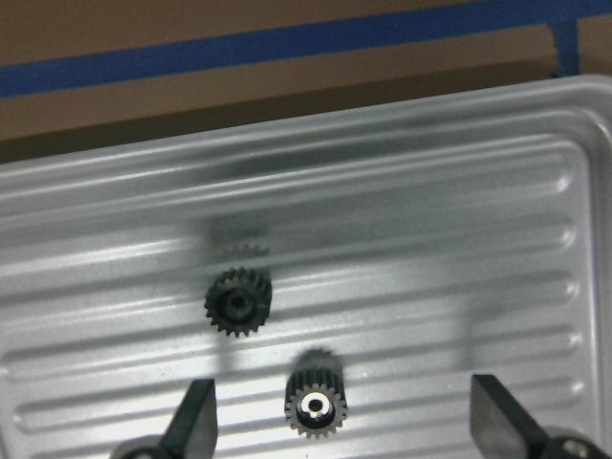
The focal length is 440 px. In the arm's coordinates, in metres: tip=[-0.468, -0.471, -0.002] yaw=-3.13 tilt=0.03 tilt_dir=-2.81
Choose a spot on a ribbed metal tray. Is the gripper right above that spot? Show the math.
Ribbed metal tray: pixel (430, 191)
Going straight down, the gripper lands at: (340, 389)
Error right in the image ≈ 0.031 m
Error up in the image ≈ 0.071 m
Image right, in the arm's axes = (cos(yaw), sin(yaw)) = (cos(-3.13), sin(-3.13)) = (-1.000, -0.012)
Image up, in the arm's axes = (-sin(yaw), cos(yaw)) = (0.012, -1.000)
Move = error right × image right + error up × image up = 0.031 × (-1.000, -0.012) + 0.071 × (0.012, -1.000) = (-0.030, -0.071) m
Target = tip + move = (-0.468, -0.471) + (-0.030, -0.071) = (-0.498, -0.542) m
Distance to move = √((-0.030)² + (-0.071)²) = 0.077 m
Lined up (within 0.02 m)? 0.077 ≥ 0.02, so no
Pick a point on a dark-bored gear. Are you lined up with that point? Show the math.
Dark-bored gear: pixel (237, 301)
Going straight down, the gripper lands at: (340, 389)
Error right in the image ≈ -0.035 m
Error up in the image ≈ 0.036 m
Image right, in the arm's axes = (cos(yaw), sin(yaw)) = (cos(-3.13), sin(-3.13)) = (-1.000, -0.012)
Image up, in the arm's axes = (-sin(yaw), cos(yaw)) = (0.012, -1.000)
Move = error right × image right + error up × image up = -0.035 × (-1.000, -0.012) + 0.036 × (0.012, -1.000) = (0.035, -0.036) m
Target = tip + move = (-0.468, -0.471) + (0.035, -0.036) = (-0.433, -0.507) m
Distance to move = √(0.035² + (-0.036)²) = 0.050 m
Lined up (within 0.02 m)? 0.050 ≥ 0.02, so no
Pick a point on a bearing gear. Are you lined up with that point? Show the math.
Bearing gear: pixel (316, 406)
Going straight down, the gripper lands at: (340, 389)
Error right in the image ≈ -0.010 m
Error up in the image ≈ -0.001 m
Image right, in the arm's axes = (cos(yaw), sin(yaw)) = (cos(-3.13), sin(-3.13)) = (-1.000, -0.012)
Image up, in the arm's axes = (-sin(yaw), cos(yaw)) = (0.012, -1.000)
Move = error right × image right + error up × image up = -0.010 × (-1.000, -0.012) + (-0.001) × (0.012, -1.000) = (0.010, 0.001) m
Target = tip + move = (-0.468, -0.471) + (0.010, 0.001) = (-0.458, -0.470) m
Distance to move = √(0.010² + 0.001²) = 0.010 m
Lined up (within 0.02 m)? 0.010 < 0.02, so yes
